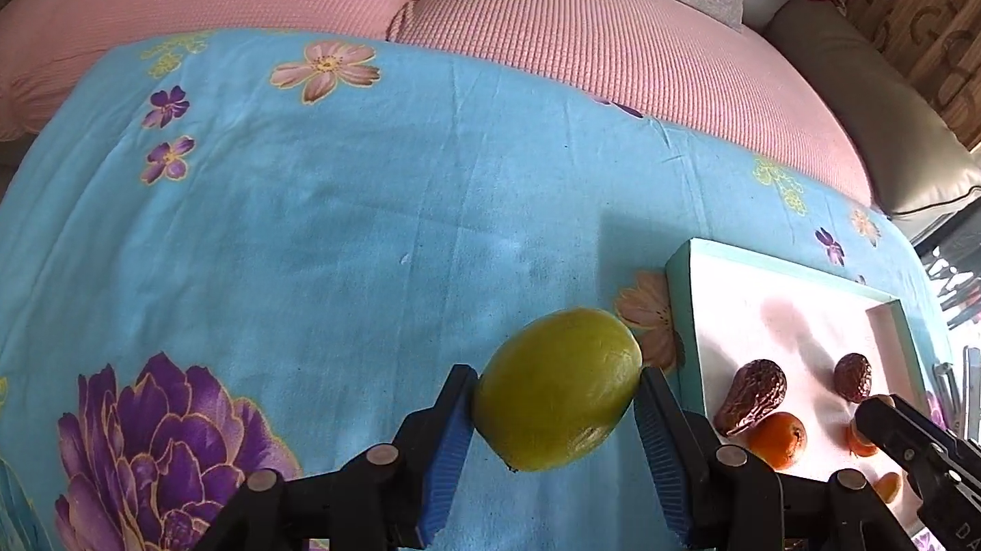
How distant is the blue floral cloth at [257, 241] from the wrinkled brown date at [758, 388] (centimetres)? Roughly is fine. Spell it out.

twenty-nine centimetres

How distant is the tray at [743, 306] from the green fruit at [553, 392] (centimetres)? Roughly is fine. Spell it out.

twenty-two centimetres

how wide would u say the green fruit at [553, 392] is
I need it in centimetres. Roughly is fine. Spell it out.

five centimetres

